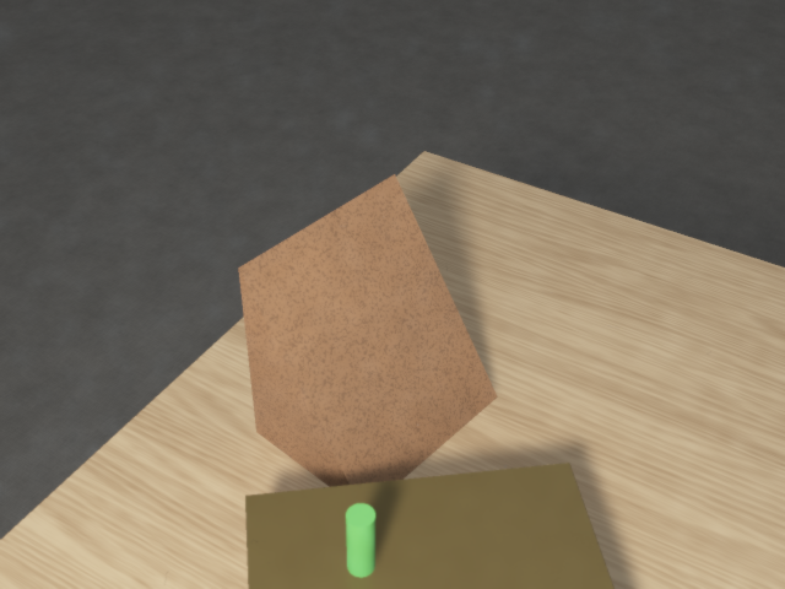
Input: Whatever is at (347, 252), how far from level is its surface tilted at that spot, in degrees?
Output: About 55 degrees.
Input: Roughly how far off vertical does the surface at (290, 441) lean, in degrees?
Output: About 0 degrees.
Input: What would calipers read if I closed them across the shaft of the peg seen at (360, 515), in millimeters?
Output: About 10 mm.
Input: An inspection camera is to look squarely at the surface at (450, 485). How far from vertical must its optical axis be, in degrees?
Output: About 0 degrees.
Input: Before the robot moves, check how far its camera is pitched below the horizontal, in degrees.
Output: About 40 degrees.
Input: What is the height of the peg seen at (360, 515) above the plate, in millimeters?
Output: About 28 mm.
